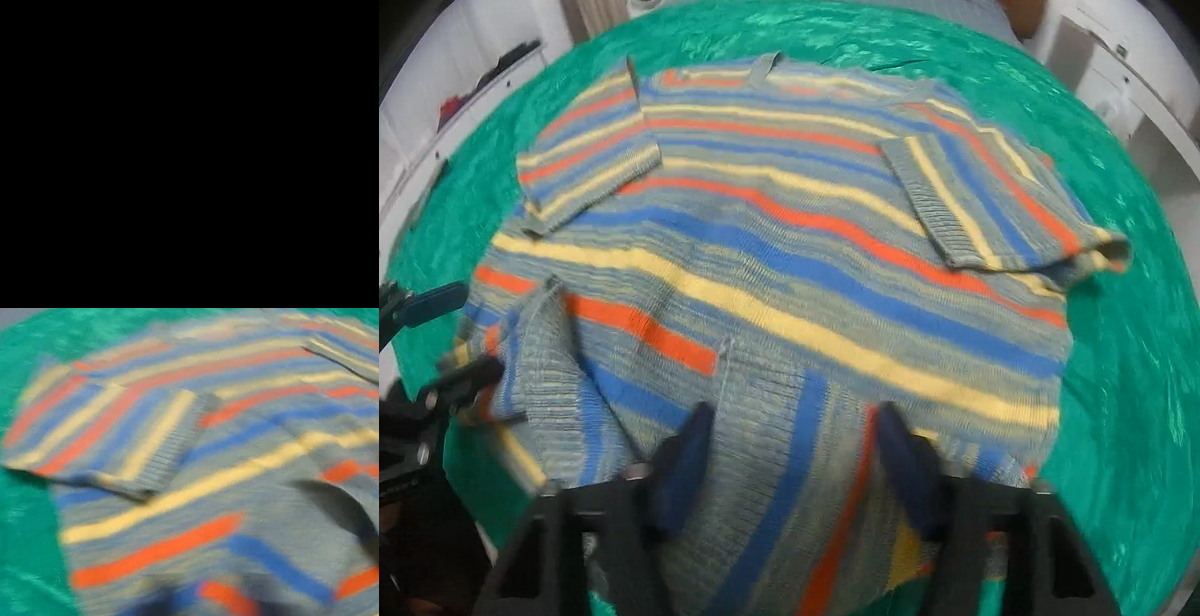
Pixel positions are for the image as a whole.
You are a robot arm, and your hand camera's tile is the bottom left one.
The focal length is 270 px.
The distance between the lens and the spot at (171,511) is 14.2 cm.
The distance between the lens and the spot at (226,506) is 14.1 cm.
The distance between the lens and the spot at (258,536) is 12.7 cm.
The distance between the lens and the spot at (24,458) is 18.7 cm.
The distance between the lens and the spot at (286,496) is 13.6 cm.
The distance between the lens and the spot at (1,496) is 17.4 cm.
